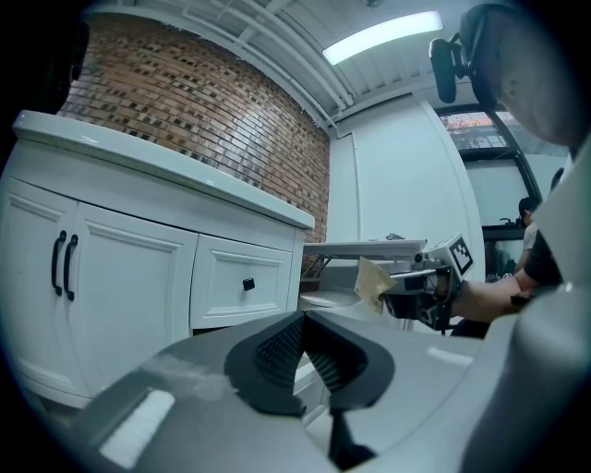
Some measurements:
### Camera distance of pixel [396, 317] in cm?
20.3 centimetres

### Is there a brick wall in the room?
Yes, behind the cabinet.

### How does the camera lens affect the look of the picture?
The wide fisheye view bends straight lines and leaves the corners dark.

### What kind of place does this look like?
An indoor room with white cabinets

